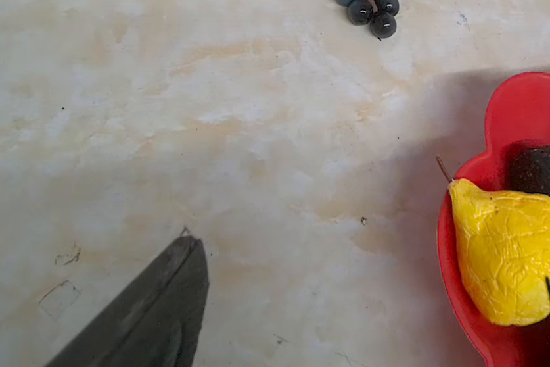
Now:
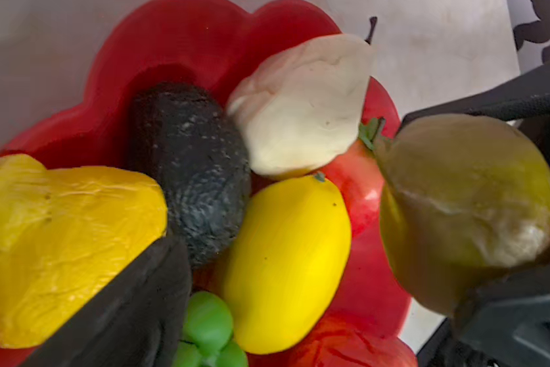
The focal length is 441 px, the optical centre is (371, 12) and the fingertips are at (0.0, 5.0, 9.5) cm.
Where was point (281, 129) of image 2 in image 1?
out of view
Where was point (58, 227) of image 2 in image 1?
[505, 215]
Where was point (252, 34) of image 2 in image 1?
out of view
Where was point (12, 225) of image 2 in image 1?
[477, 215]
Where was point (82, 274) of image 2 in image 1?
[532, 245]
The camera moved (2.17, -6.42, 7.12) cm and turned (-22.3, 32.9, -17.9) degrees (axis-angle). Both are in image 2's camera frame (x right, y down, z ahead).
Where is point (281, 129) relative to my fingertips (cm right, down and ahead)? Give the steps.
Same point in image 1: out of view, so can't triangulate
Estimated depth: about 22.5 cm
Right of the camera: about -4.6 cm
Down from the camera: about 5.6 cm
Offset = (right, down, depth) - fingertips = (-4.6, 5.6, 22.5) - (0.0, 5.0, 9.5) = (-4.6, 0.6, 13.0) cm
If I closed now, would that point be between the fingertips? no
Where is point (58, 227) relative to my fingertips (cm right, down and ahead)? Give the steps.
Same point in image 1: (505, 215)
Lens distortion: small
Without the rotation = (505, 215) rotated by (22.3, -32.9, 17.9) degrees = (206, 21)
Disparity in y = 21 - 227 = -206 px
Pixels from centre = 21 - 12 = 9 px
Depth = (focal length * move down - pixels from centre * move ahead) / disparity = (441 * (-6.42) - 9 * 7.12) / (-206) = (-2831.22 - 64.08) / (-206) = -2895.3 / (-206) = 14.1 cm
Right of the camera: about -10.1 cm
Down from the camera: about 6.4 cm
Offset = (right, down, depth) - fingertips = (-10.1, 6.4, 14.1) - (0.0, 5.0, 9.5) = (-10.1, 1.4, 4.6) cm
If I closed now, would that point be between the fingertips? no
